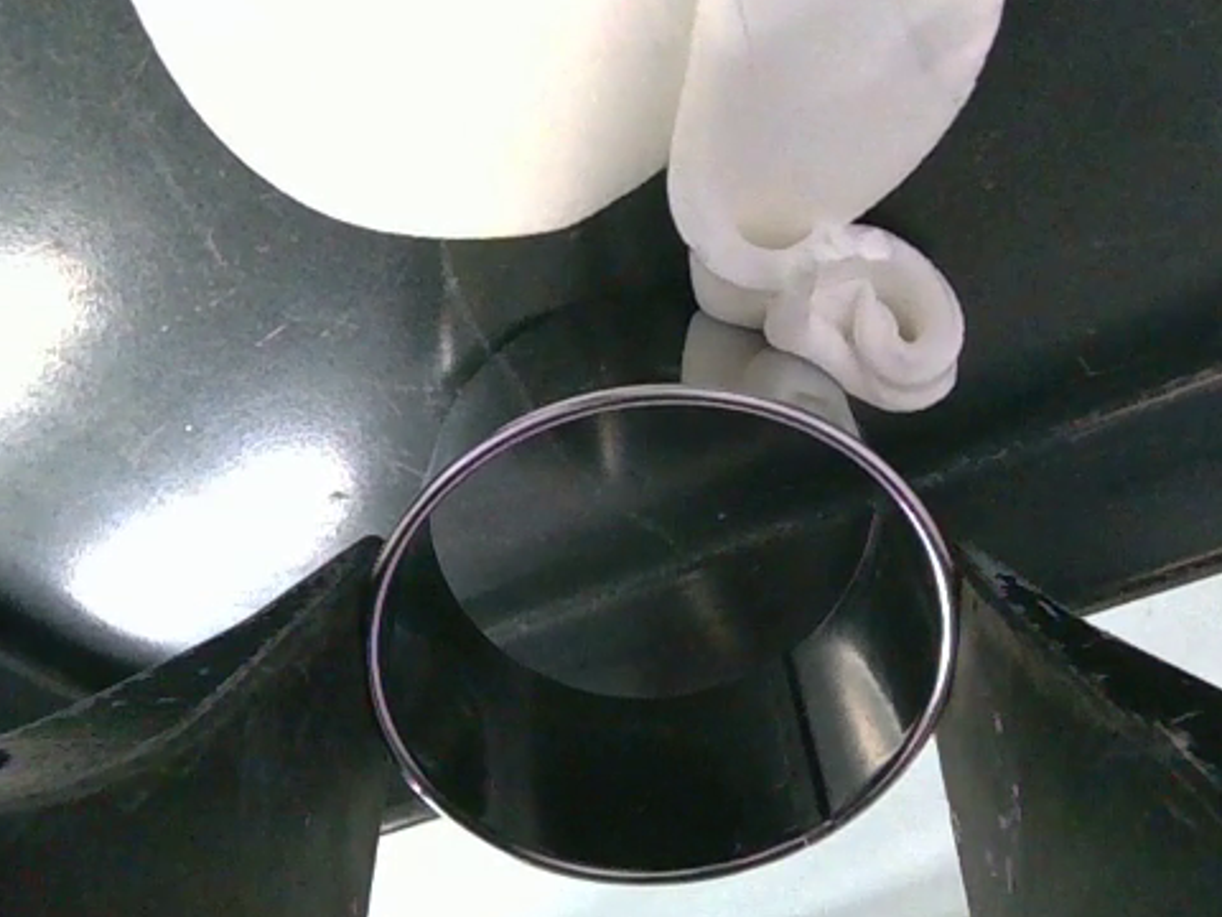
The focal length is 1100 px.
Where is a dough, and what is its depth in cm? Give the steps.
Position in the image: (426, 24)
Opposite edges: (146, 28), (688, 28)
Apparent size = 688 - 146 = 542 px
Actual size ≈ 5.5 cm
Depth = focal length × actual size / apparent size = 1100 × 5.5 / 542 = 11.2 cm
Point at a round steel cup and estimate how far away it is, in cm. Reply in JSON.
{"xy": [663, 632], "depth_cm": 17.1}
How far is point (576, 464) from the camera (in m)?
0.164
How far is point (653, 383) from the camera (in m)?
0.118
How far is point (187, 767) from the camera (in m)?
0.079
